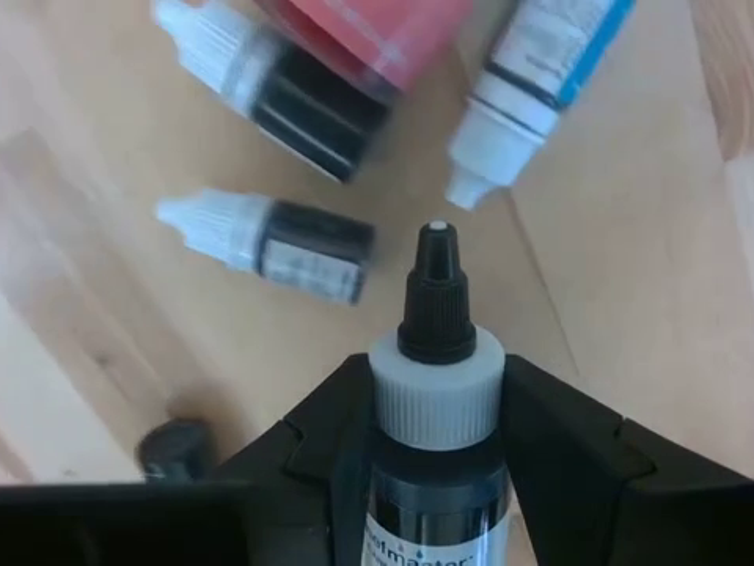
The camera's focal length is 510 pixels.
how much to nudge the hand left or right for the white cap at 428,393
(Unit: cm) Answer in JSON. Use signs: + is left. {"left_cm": 0.3}
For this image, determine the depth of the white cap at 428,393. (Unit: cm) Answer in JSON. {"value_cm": 9.1}
